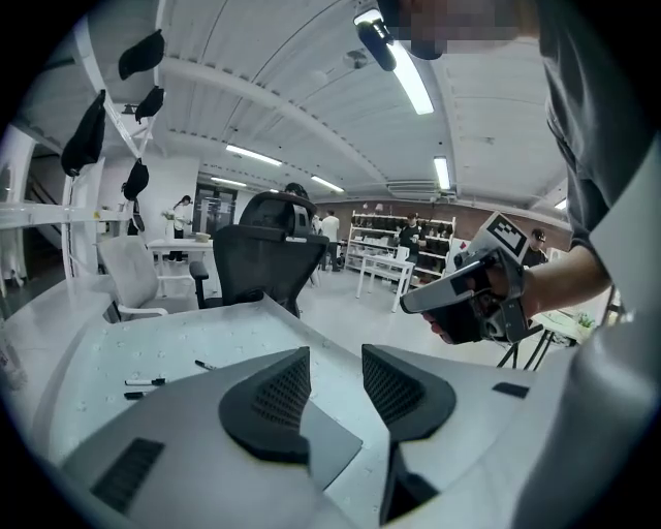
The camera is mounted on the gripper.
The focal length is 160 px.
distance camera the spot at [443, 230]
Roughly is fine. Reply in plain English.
Looks like 3.3 m.
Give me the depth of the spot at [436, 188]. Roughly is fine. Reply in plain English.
Depth: 3.3 m.
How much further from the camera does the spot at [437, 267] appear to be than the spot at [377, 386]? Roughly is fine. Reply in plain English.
Close to 3.4 m.
